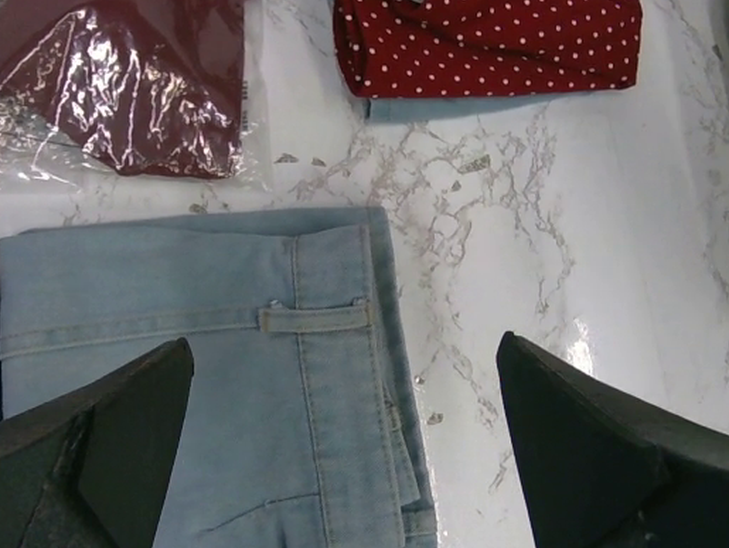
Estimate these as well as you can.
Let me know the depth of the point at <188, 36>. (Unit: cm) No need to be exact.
31 centimeters
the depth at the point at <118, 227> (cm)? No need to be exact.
29 centimeters
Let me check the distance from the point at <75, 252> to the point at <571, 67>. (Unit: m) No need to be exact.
0.32 meters
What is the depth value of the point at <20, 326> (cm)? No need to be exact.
27 centimeters
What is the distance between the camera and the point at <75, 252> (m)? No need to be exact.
0.28 meters
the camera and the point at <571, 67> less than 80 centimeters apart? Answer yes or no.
yes
